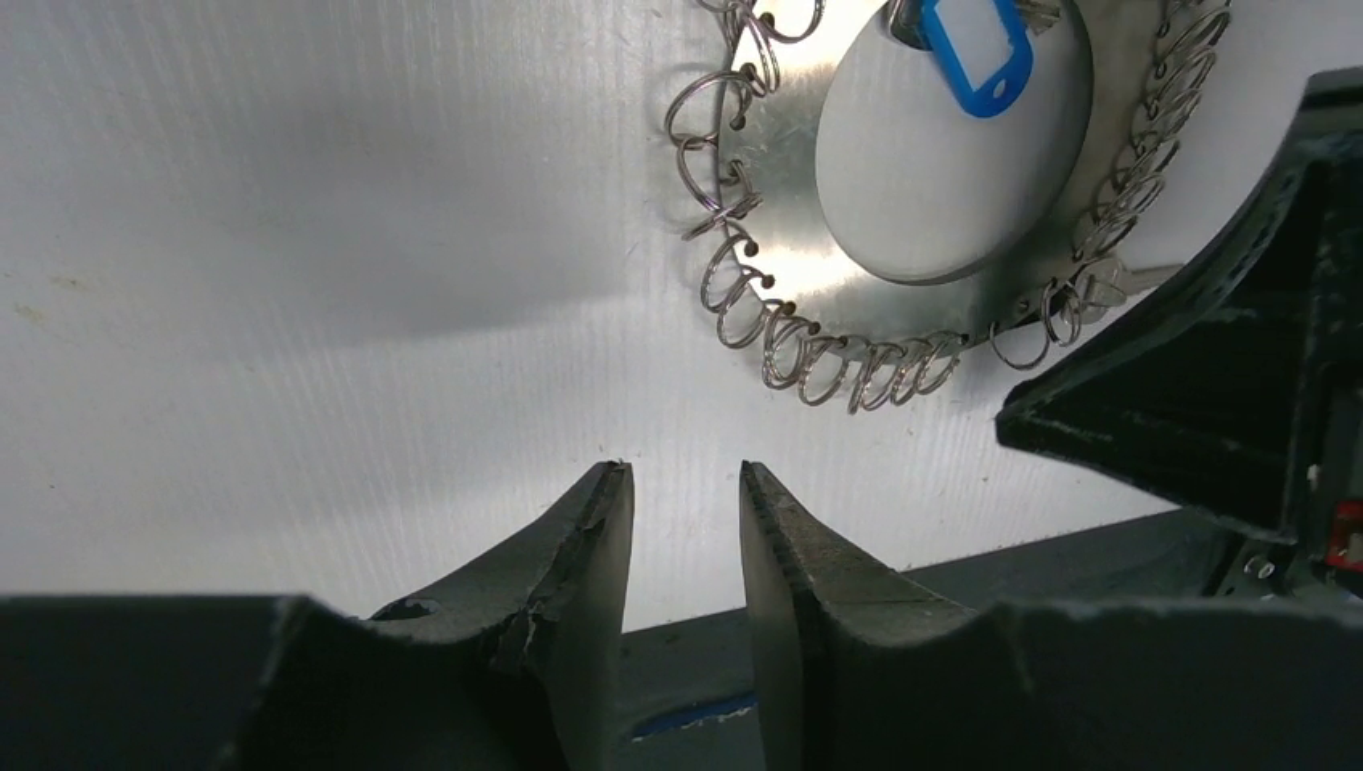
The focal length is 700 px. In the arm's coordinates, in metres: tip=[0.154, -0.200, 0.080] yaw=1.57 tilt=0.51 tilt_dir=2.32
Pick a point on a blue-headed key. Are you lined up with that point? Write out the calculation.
Blue-headed key: at (976, 57)
Spot straight below the gripper: (625, 359)
Error right in the picture ≈ 0.099 m
Error up in the picture ≈ 0.076 m
Picture right, in the arm's axes = (cos(yaw), sin(yaw)) = (cos(1.57), sin(1.57)) = (0.001, 1.000)
Picture up, in the arm's axes = (-sin(yaw), cos(yaw)) = (-1.000, 0.001)
Move = error right × picture right + error up × picture up = 0.099 × (0.001, 1.000) + 0.076 × (-1.000, 0.001) = (-0.076, 0.099) m
Target = tip + move = (0.154, -0.200) + (-0.076, 0.099) = (0.078, -0.101) m
Distance to move = √((-0.076)² + 0.099²) = 0.125 m
Lined up (within 0.02 m)? 0.125 ≥ 0.02, so no
